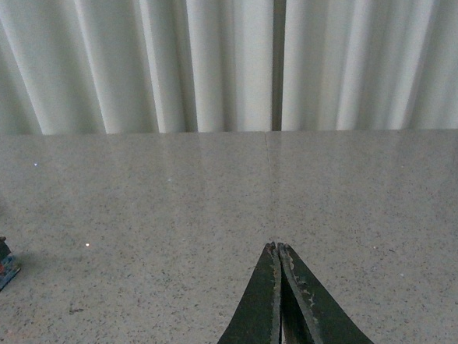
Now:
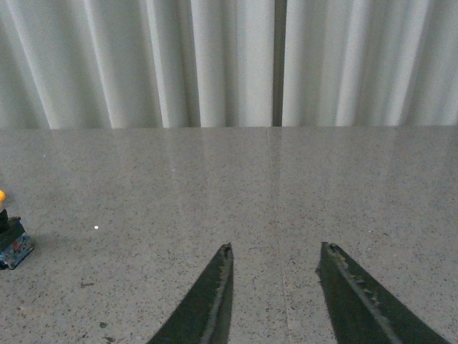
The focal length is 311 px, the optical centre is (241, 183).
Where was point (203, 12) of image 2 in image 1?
[199, 13]
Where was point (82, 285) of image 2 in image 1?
[70, 312]
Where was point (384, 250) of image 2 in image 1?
[390, 268]
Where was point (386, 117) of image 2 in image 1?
[389, 120]
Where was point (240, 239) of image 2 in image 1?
[238, 258]
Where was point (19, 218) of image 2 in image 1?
[4, 238]
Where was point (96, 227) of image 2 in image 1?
[87, 244]
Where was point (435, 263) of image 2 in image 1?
[445, 284]
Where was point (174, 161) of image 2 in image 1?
[170, 169]
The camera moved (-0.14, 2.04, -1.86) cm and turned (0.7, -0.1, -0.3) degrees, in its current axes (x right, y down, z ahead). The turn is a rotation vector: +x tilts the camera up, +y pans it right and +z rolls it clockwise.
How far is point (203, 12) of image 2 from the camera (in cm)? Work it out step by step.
Same point in image 1: (199, 13)
Lens distortion: small
Corrected for the turn = (199, 13) rotated by (-0.7, 0.1, 0.3) degrees = (201, 18)
Shift in y = 18 - 12 = 6 px, too small to triangulate
Depth ≈ 57.7 cm
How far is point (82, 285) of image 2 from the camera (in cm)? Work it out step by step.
Same point in image 1: (70, 312)
Lens distortion: small
Corrected for the turn = (70, 312) rotated by (-0.7, 0.1, 0.3) degrees = (69, 315)
Shift in y = 315 - 285 = 30 px
Pixels from centre = 315 - 183 = 132 px
Depth = (focal length · move down - pixels from centre · move ahead) / shift = (311 · 2.04 - 132 · (-1.86)) / 30 = (634.44 - (-245.52)) / 30 = 879.96 / 30 = 29.3 cm
